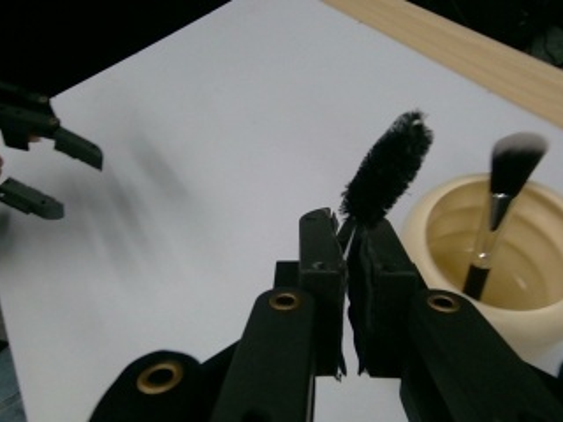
the pot at (546, 294) camera depth (cm) ... 23
closer to camera (point (46, 382) vs point (370, 392)) ... point (370, 392)
point (157, 224) depth estimate (cm) ... 38
further back: point (125, 324) or point (160, 123) ... point (160, 123)
depth reading for point (243, 132) (cm) ... 42
depth to point (241, 50) (cm) ... 51
line length the pot at (546, 294) to point (157, 224) (cm) ... 33
true distance point (125, 324) to point (370, 392) (cm) ... 21
